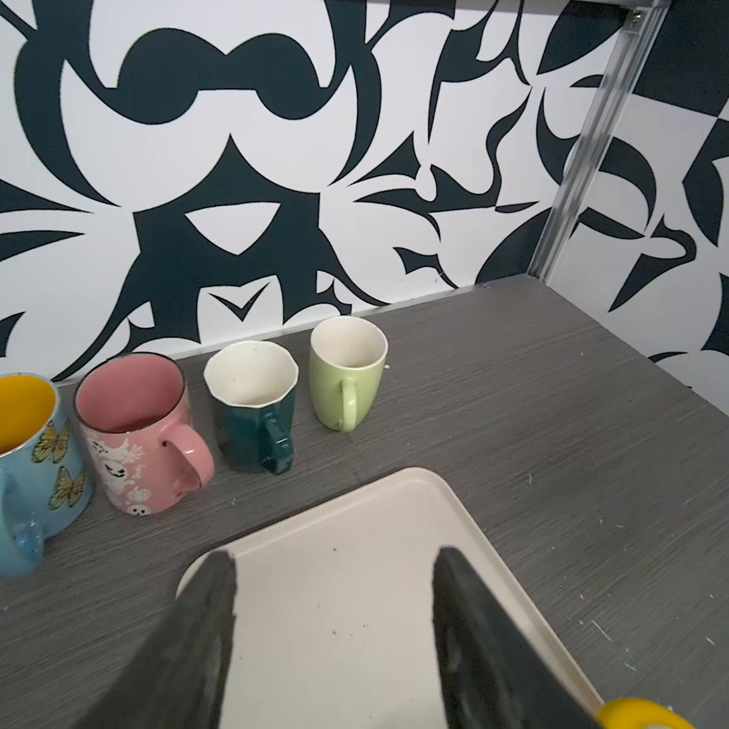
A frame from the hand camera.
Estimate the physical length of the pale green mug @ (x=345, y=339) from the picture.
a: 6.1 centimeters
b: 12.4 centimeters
b
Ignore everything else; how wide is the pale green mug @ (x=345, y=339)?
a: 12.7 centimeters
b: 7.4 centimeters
b
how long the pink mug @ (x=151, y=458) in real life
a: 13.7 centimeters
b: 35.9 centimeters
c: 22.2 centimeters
a
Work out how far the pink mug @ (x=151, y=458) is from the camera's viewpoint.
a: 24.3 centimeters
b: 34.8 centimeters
b
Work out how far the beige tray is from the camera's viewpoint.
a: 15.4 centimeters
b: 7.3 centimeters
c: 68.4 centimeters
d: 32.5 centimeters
d
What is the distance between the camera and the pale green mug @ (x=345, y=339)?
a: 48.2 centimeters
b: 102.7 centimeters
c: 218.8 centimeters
a
